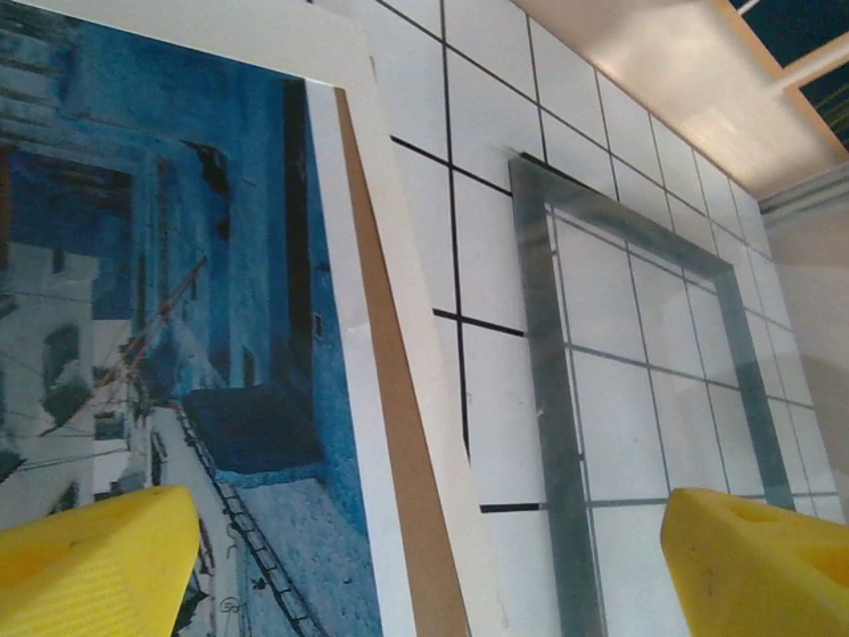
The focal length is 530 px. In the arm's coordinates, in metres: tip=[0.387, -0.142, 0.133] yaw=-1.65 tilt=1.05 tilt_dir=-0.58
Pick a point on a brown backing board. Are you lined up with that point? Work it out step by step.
Brown backing board: pixel (399, 439)
Where the gripper would land if lowered vertically: (202, 528)
Gap right in the image: about 0.082 m
Gap up in the image: about 0.041 m
Image right, in the arm's axes = (cos(yaw), sin(yaw)) = (cos(-1.65), sin(-1.65)) = (-0.079, -0.997)
Image up, in the arm's axes = (-sin(yaw), cos(yaw)) = (0.997, -0.079)
Move = gap right * image right + gap up * image up = 0.082 * (-0.079, -0.997) + 0.041 * (0.997, -0.079) = (0.034, -0.085) m
New position = tip + move = (0.387, -0.142) + (0.034, -0.085) = (0.421, -0.227) m
Length of the move = sqrt(0.034^2 + (-0.085)^2) = 0.092 m
Lined up (within 0.02 m)? 0.092 >= 0.02, so no
